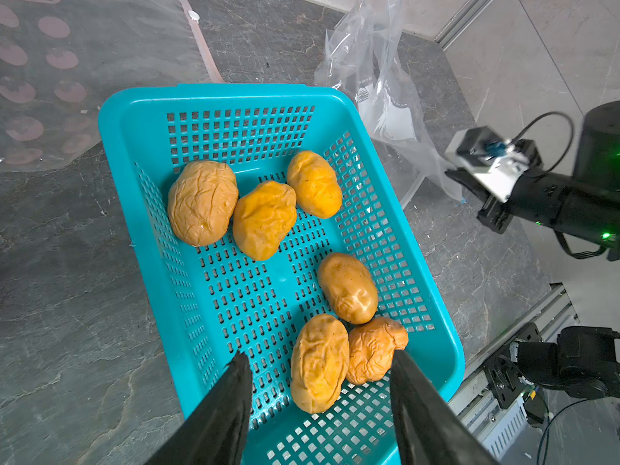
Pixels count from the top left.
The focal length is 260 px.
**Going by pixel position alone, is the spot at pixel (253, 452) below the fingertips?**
yes

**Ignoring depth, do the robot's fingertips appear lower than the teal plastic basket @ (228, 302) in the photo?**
yes

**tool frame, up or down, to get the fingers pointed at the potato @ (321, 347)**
down

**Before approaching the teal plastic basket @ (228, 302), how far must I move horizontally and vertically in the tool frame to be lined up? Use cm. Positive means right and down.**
[-10.3, 11.6]

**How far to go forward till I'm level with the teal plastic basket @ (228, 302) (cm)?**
15.7

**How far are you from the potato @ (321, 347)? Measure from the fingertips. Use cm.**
18.5

